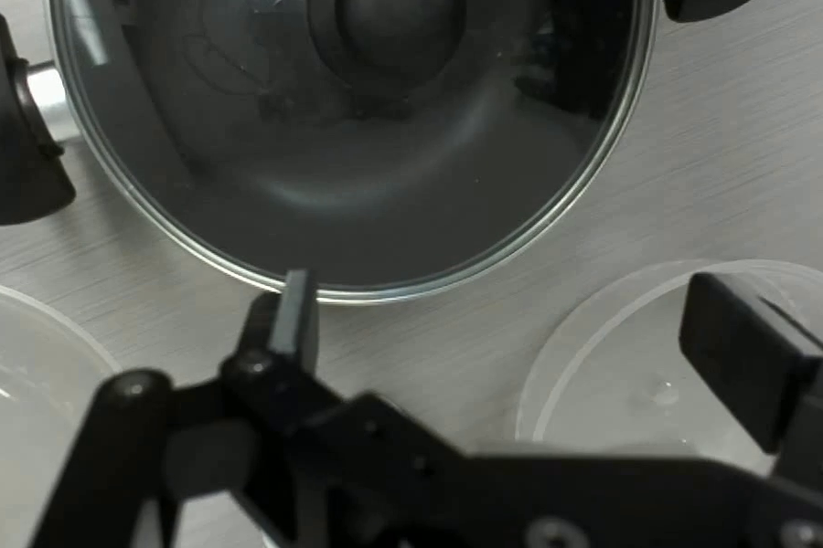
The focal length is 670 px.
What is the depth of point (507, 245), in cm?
30.2
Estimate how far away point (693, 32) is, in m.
0.41
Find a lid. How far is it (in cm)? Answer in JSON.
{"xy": [353, 56], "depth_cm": 23.0}
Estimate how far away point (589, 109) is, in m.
0.31
